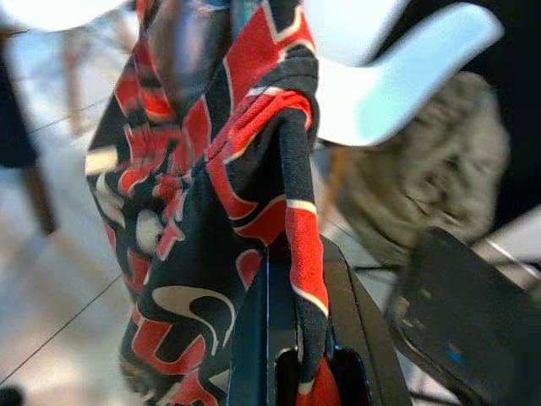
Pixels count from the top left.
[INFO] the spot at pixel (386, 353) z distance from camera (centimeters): 6.7
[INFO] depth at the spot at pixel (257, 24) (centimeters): 10.3
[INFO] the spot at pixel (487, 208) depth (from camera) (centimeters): 91.5
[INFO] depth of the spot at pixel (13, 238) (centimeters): 85.5
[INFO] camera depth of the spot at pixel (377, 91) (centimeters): 96.6
